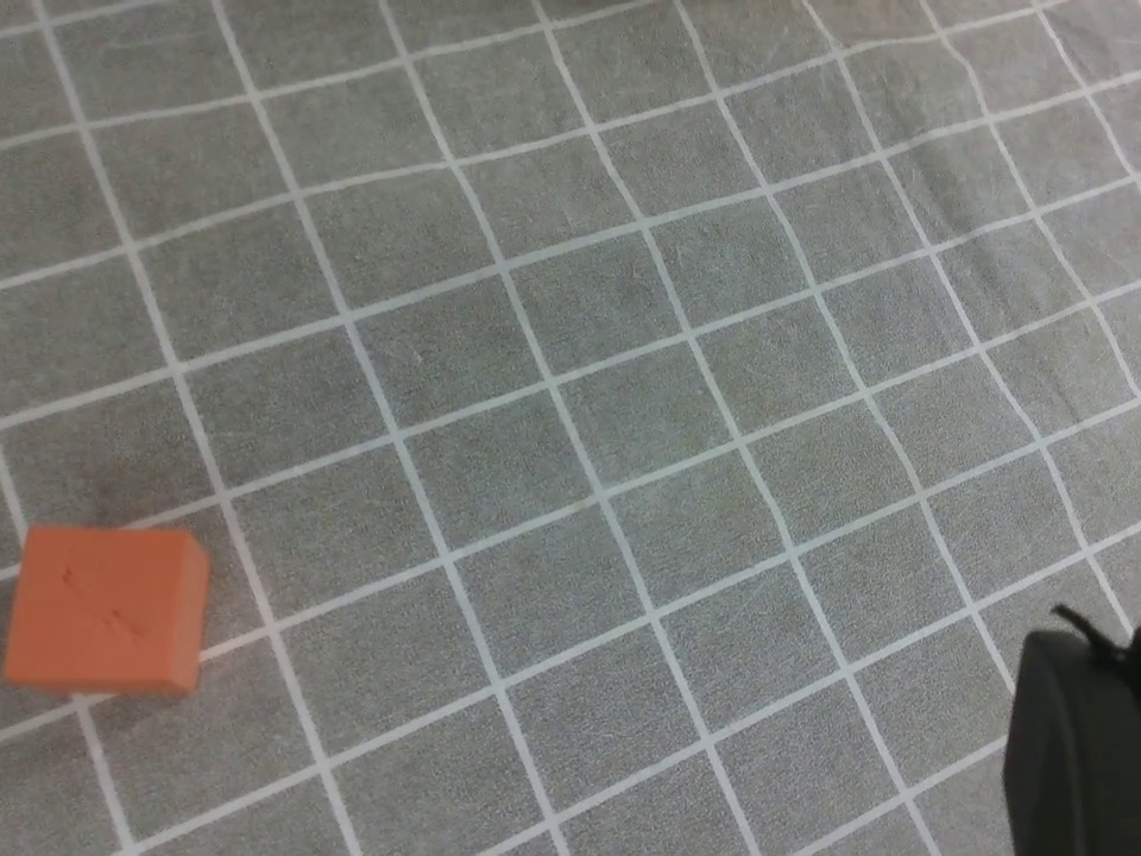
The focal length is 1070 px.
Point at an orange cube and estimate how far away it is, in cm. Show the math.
Pixel: (108, 610)
Opposite edges: (104, 693), (108, 529)
Span in pixels = √((108 - 104)² + (693 - 529)²) = 164 px
True span ≈ 3.8 cm
Depth = focal length · true span / span in pixels = 1070 · 3.8 / 164 = 24.8 cm
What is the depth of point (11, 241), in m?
0.299
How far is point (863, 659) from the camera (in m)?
0.328
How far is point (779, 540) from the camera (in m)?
0.331
